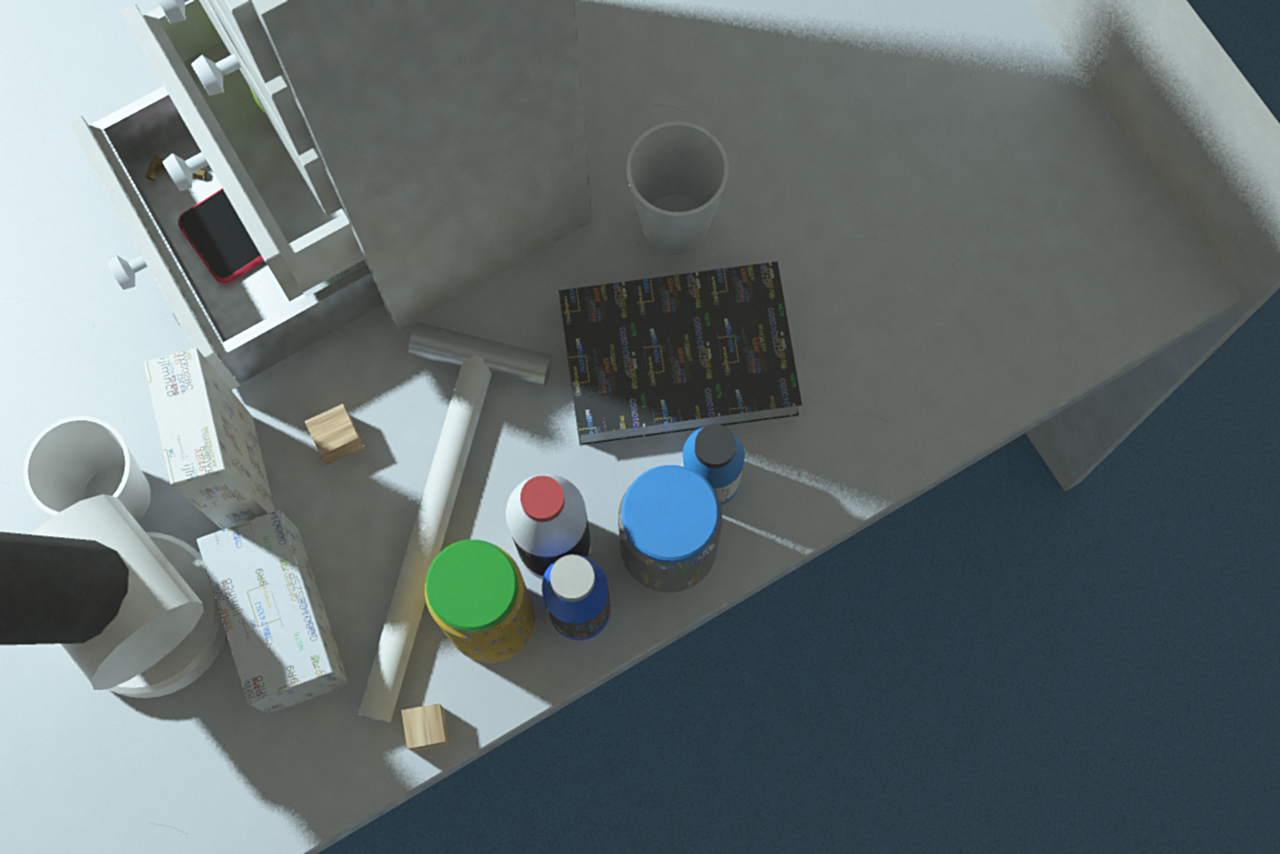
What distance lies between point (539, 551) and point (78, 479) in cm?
38.2

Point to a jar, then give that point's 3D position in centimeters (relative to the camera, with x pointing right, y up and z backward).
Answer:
(669,528), at (2.1, -7.1, -122.3)

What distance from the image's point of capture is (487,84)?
3.622 ft

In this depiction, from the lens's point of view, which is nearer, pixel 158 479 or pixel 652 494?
pixel 652 494

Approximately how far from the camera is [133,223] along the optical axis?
4.303ft

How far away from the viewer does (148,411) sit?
1374 mm

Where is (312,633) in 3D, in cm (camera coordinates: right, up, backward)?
(-23.6, -14.9, -125.5)

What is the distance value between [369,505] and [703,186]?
1.194ft

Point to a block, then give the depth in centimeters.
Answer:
(425, 727), 128.0 centimeters

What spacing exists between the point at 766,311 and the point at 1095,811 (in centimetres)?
85.6

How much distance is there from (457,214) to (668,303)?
19.6 centimetres

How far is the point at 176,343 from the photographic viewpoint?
1.389 metres

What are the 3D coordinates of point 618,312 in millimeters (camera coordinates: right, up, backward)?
(-17, 90, -1362)

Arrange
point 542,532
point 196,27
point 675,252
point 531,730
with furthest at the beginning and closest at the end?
point 531,730
point 675,252
point 196,27
point 542,532

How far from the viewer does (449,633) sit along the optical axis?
3.952 feet

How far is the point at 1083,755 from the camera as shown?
1932 millimetres

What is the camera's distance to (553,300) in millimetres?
1397

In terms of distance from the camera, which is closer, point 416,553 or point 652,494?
point 652,494

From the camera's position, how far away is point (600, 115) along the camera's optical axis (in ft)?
4.724
